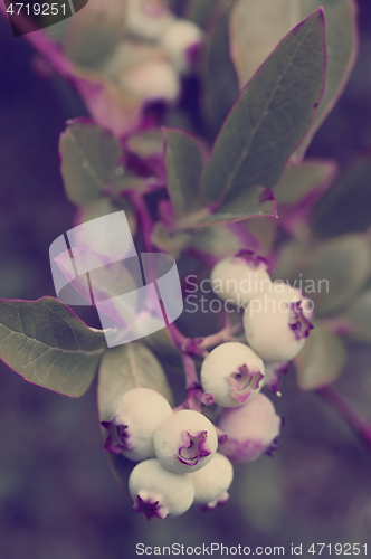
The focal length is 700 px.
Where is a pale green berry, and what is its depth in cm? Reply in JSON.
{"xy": [249, 429], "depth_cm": 12.0}
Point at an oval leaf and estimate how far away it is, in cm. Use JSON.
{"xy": [269, 115], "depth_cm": 12.9}
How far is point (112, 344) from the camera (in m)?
0.13
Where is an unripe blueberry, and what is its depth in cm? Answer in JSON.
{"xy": [276, 325], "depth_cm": 11.6}
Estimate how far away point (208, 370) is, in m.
0.12
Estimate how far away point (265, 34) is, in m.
0.15
